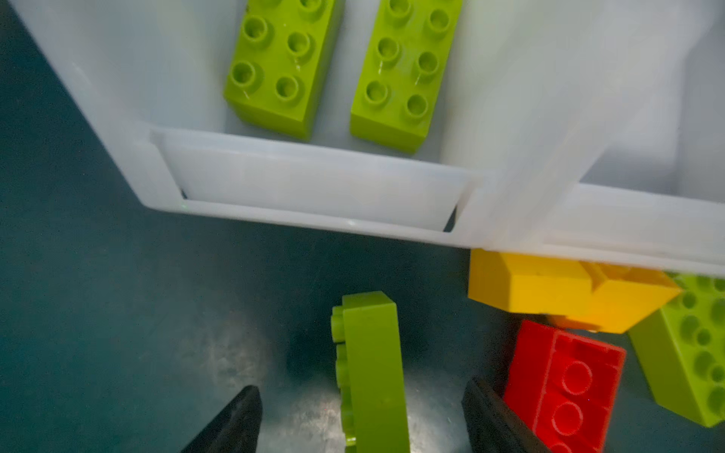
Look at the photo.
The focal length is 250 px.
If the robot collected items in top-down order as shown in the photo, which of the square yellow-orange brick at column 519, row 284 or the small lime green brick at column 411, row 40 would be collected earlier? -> the small lime green brick
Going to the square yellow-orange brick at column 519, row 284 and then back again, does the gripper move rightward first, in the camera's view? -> yes
